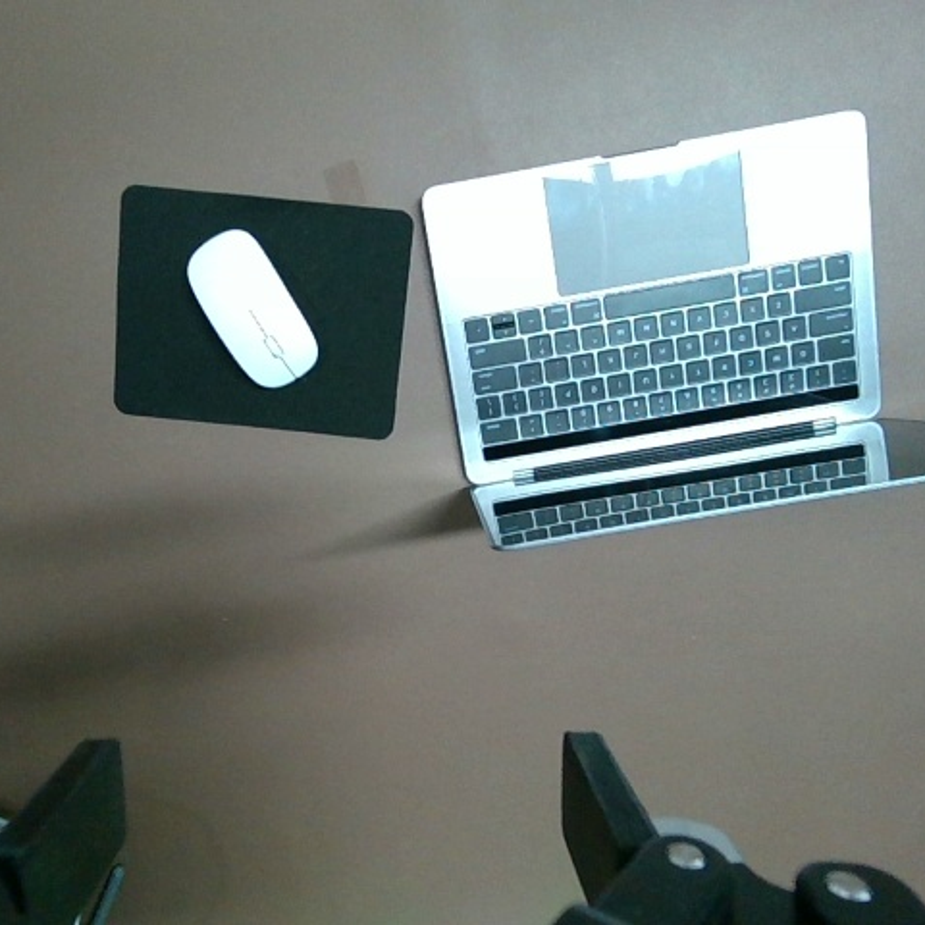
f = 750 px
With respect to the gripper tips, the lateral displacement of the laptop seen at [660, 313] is 20 cm right.
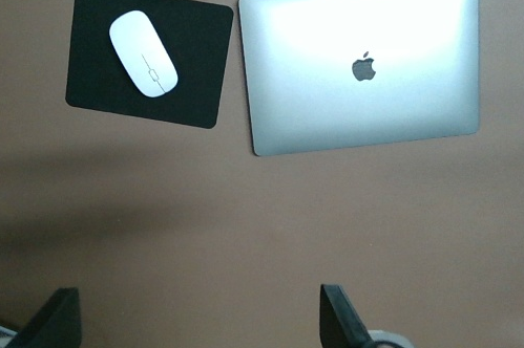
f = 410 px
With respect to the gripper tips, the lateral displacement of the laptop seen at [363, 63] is 19 cm right.
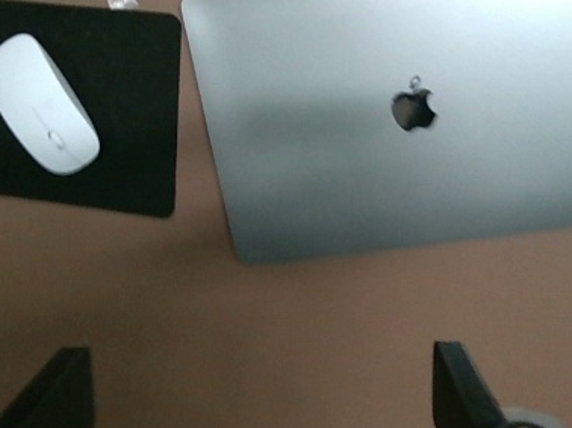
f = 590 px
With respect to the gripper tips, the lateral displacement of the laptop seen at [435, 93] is 10 cm right.
